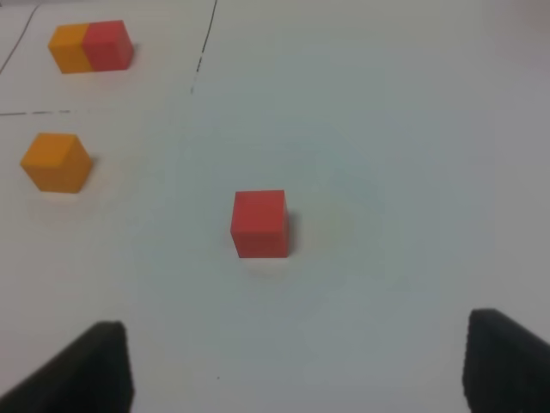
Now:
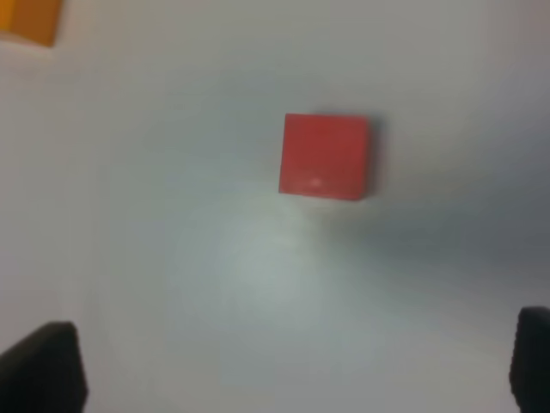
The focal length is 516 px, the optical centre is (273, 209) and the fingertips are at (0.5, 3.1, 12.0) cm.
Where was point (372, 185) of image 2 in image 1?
[292, 247]
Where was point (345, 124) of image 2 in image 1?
[271, 195]
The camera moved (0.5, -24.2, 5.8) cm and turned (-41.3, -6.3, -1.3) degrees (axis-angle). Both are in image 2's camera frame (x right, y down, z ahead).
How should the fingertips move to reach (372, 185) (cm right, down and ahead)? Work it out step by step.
Match in image 1: (292, 247)
Lens distortion: small
With the camera's turn undone = (292, 247) rotated by (41.3, 6.3, 1.3) degrees = (368, -182)
Disparity in y = -182 − 185 = -367 px
Pixels from centre = -182 − 209 = -391 px
Depth = (focal length × move down − pixels from centre × move ahead) / disparity = (516 × (-24.2) − (-391) × 5.8) / (-367) = (-12487.2 − (-2267.8)) / (-367) = -10219.4 / (-367) = 27.8 cm
Right of the camera = (x − centre x) × depth / focal length = (372 − 273) × 27.8 / 516 = 5.3 cm
Down from the camera = (y − centre y) × depth / focal length = (185 − 209) × 27.8 / 516 = -1.3 cm
From the fingertips = (right, down, depth) − fingertips = (5.3, -1.3, 27.8) − (0.5, 3.1, 12.0) = (4.8, -4.4, 15.8) cm
If I closed now, would that point be between the fingertips? no
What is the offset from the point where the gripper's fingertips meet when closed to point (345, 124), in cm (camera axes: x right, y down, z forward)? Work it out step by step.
Match in image 1: (271, 195)
Lens distortion: small
With the camera's turn undone = (271, 195) rotated by (41.3, 6.3, 1.3) degrees = (347, -271)
Disparity in y = -271 − 124 = -395 px
Pixels from centre = -271 − 209 = -480 px
Depth = (focal length × move down − pixels from centre × move ahead) / disparity = (516 × (-24.2) − (-480) × 5.8) / (-395) = (-12487.2 − (-2784)) / (-395) = -9703.2 / (-395) = 24.6 cm
Right of the camera = (x − centre x) × depth / focal length = (345 − 273) × 24.6 / 516 = 3.4 cm
Down from the camera = (y − centre y) × depth / focal length = (124 − 209) × 24.6 / 516 = -4.1 cm
From the fingertips = (right, down, depth) − fingertips = (3.4, -4.1, 24.6) − (0.5, 3.1, 12.0) = (2.9, -7.2, 12.6) cm
If I closed now, would that point be between the fingertips? no
